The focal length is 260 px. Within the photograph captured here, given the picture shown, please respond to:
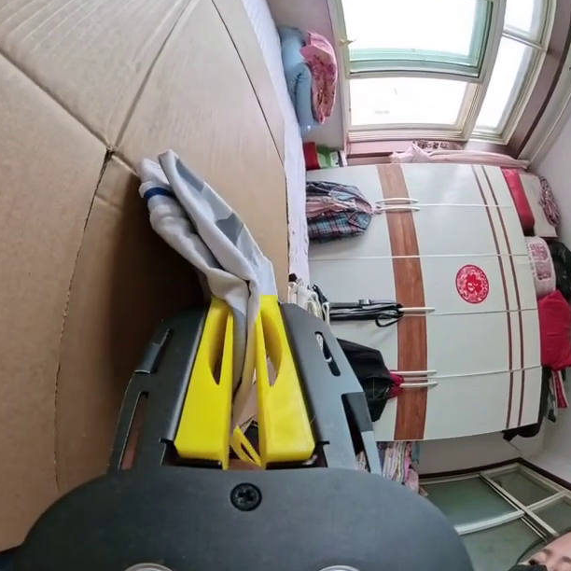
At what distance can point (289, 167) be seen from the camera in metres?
1.392

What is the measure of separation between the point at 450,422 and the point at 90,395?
289.9cm

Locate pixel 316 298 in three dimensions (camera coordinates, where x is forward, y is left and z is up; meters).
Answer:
(1.135, -0.136, -0.053)

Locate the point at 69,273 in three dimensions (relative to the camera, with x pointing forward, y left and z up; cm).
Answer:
(13.7, 14.4, 0.9)

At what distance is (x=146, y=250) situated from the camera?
0.721ft

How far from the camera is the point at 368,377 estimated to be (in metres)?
2.166

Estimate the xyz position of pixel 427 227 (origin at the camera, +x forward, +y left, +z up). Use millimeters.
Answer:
(2643, -1562, 626)

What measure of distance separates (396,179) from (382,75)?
124.4 centimetres

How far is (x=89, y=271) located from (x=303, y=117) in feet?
7.533

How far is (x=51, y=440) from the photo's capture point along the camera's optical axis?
10.6cm

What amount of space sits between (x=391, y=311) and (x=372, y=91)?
2.691 meters

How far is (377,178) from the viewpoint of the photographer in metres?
2.914

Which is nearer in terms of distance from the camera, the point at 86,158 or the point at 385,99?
the point at 86,158

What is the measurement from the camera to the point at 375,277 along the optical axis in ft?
8.553

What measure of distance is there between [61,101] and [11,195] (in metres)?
0.085

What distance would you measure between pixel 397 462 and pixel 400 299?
64.46 inches

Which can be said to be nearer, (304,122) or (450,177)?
(304,122)

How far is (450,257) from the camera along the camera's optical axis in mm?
2510

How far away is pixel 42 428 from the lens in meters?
0.101

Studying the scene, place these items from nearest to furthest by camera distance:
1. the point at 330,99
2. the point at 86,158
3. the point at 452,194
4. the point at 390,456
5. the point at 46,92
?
the point at 46,92
the point at 86,158
the point at 330,99
the point at 390,456
the point at 452,194

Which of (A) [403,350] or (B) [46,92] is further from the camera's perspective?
(A) [403,350]

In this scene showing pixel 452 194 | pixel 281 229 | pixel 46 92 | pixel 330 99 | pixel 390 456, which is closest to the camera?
pixel 46 92

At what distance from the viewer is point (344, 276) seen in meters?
2.667
